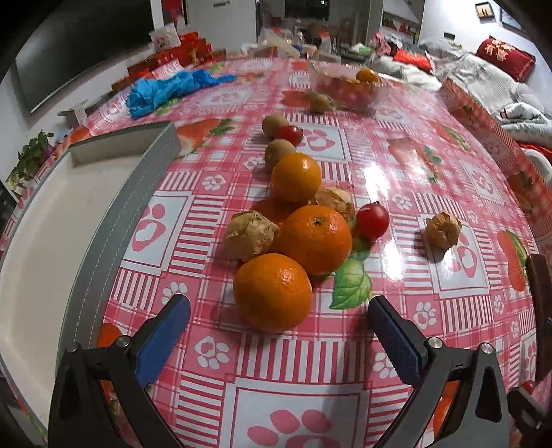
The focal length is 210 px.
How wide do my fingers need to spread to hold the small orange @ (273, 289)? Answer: ~3.4 cm
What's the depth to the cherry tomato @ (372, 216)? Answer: ~12.5 cm
